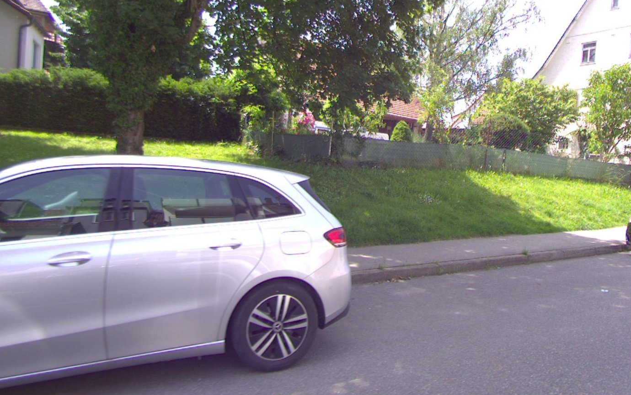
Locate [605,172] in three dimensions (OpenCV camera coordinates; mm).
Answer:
(10085, -826, 14687)

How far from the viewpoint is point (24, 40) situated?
65.0ft

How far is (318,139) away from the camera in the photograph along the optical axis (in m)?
12.1

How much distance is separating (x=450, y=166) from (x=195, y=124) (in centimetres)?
966

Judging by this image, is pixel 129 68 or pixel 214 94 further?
pixel 214 94

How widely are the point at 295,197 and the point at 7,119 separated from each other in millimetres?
15868

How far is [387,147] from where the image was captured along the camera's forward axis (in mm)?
12164

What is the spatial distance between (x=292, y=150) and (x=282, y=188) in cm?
949

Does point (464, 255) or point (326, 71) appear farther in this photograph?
point (326, 71)

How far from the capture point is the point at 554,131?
1948cm

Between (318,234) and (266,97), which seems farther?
(266,97)

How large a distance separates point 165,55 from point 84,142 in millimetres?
5541

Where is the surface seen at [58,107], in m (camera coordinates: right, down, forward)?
(-8.59, -2.94, 16.06)

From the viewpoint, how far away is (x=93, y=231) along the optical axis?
304 centimetres

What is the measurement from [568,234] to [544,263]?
2.74 meters

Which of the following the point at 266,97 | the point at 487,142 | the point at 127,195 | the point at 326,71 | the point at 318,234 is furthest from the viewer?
the point at 266,97

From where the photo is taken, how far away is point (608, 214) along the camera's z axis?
37.8ft

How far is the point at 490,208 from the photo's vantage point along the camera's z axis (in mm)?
10572

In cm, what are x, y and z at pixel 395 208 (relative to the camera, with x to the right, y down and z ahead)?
(169, 22, 937)

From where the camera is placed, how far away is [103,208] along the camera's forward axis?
316 centimetres

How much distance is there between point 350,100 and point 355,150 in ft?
4.76

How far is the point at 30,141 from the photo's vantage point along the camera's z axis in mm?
13424

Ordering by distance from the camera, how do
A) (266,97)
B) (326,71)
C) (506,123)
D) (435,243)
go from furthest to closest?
1. (266,97)
2. (506,123)
3. (326,71)
4. (435,243)
